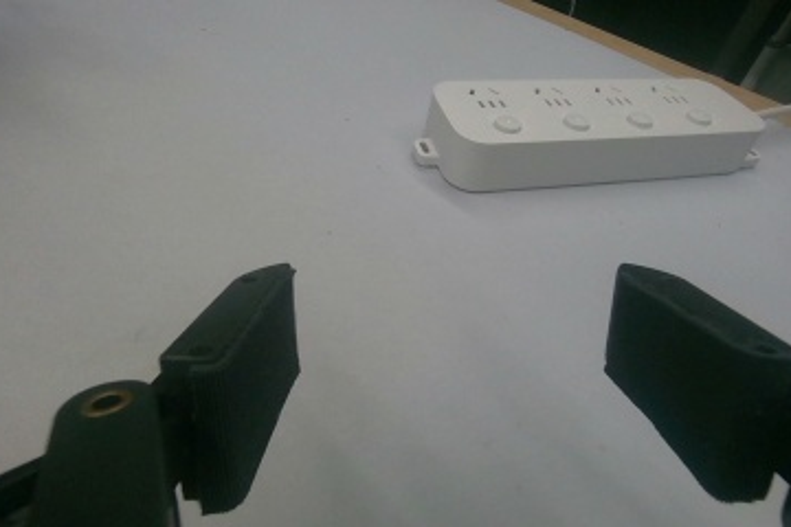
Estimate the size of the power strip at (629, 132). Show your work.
Real size ≈ 20.0 cm
Edge pixels: (422, 137), (760, 130)
Size in pixels = √((760 − 422)² + (137 − 130)²) = 338 px
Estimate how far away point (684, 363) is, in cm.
7.8
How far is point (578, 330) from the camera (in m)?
0.202
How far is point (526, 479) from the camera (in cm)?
15.6
